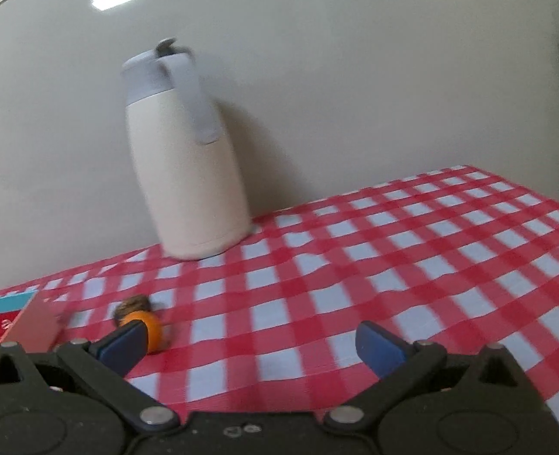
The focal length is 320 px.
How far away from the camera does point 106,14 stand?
14.60 inches

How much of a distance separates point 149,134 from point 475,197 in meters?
0.436

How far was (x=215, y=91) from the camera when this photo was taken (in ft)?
1.488

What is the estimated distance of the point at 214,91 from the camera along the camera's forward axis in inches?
17.85

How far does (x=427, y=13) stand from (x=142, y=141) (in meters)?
0.543

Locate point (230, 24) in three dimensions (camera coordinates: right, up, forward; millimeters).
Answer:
(-69, 314, 419)

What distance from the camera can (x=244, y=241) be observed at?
0.416 meters

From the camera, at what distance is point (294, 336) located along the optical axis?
0.244 m

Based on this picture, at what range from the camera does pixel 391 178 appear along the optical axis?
1.814 feet

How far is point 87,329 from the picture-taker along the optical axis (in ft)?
0.970

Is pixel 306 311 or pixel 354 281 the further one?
pixel 354 281

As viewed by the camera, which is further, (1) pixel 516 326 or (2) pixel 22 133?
(2) pixel 22 133

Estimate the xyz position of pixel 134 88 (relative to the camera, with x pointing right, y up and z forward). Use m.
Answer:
(-0.166, 0.166, 0.324)

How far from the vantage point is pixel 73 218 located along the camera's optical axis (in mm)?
477

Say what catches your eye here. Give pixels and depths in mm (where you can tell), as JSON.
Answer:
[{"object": "small round orange fruit", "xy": [151, 328]}, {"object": "dark brown wrinkly fruit", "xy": [132, 304], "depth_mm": 281}]

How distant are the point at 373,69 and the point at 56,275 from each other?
0.635m

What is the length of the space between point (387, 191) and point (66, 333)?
0.482 m

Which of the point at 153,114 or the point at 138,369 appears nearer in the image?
the point at 138,369
